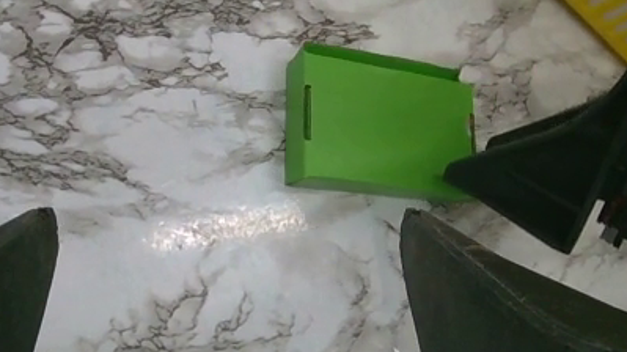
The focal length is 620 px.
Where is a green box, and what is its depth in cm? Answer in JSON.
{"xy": [379, 123], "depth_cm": 38.3}
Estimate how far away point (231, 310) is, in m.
0.345
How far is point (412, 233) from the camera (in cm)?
13.9
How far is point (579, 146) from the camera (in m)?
0.303
